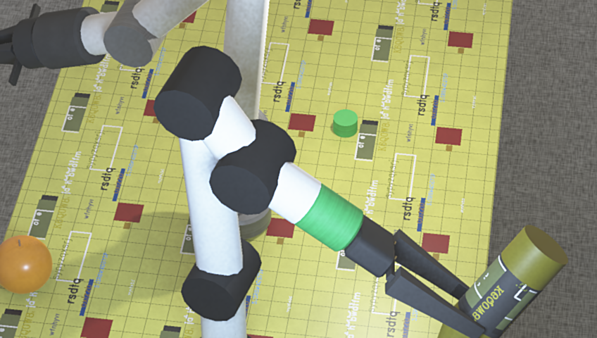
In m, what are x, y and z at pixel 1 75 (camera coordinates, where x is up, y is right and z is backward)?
(0.186, -0.594, -3.973)

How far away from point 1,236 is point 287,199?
1.658 m

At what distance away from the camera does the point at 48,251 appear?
8.211ft

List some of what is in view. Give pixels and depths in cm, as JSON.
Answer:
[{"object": "cylinder", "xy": [345, 123], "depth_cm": 270.7}]

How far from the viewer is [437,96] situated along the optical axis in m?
2.779

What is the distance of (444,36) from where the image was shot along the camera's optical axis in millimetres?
2868

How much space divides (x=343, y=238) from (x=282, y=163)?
0.103 m

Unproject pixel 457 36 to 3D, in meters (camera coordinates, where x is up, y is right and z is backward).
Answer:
(0.190, 0.229, -2.868)

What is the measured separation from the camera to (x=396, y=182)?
104.62 inches

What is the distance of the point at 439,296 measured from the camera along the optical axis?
2127mm

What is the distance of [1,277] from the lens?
248.1 cm

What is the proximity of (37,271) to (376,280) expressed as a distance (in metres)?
0.429

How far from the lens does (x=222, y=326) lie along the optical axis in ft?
7.609

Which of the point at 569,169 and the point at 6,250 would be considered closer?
the point at 6,250

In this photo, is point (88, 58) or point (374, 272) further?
point (88, 58)

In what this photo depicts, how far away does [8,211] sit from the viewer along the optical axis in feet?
12.155

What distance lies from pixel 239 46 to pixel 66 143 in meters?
0.441

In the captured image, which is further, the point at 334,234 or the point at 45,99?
the point at 45,99
